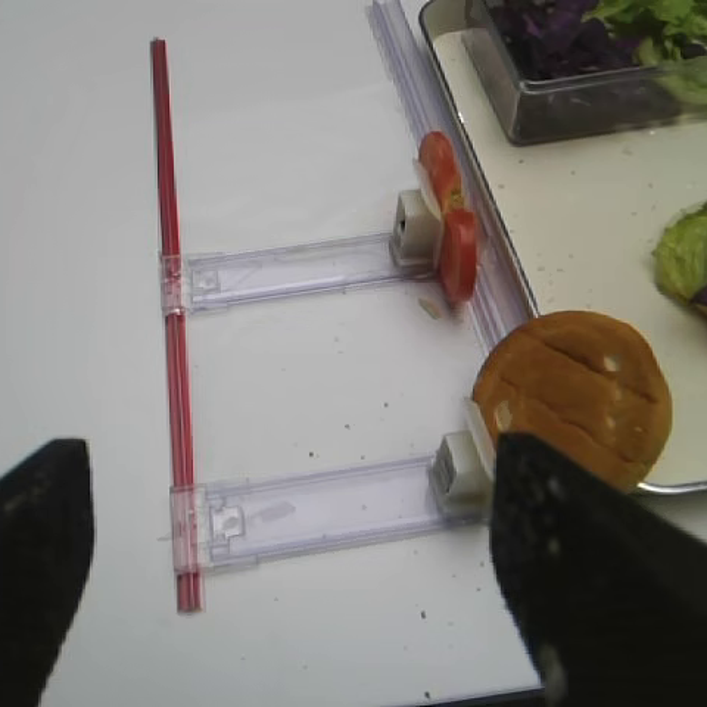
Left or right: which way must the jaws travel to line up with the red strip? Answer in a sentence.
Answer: Measured against the claw, the red strip lies left.
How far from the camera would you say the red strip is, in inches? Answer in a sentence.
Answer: Seen from the camera, the red strip lies at a depth of 15.4 in.
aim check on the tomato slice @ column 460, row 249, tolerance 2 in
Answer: No
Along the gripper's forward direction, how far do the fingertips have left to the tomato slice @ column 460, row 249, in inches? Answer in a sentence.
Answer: Counting only the direction the gripper points, the tomato slice @ column 460, row 249 is ahead of the jaw tips by 9.1 in.
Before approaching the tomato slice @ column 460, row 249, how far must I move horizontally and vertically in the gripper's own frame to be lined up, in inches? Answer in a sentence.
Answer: To center the tomato slice @ column 460, row 249 on the tool axis, the gripper moves 3.3 in to the right and 1.0 in down.
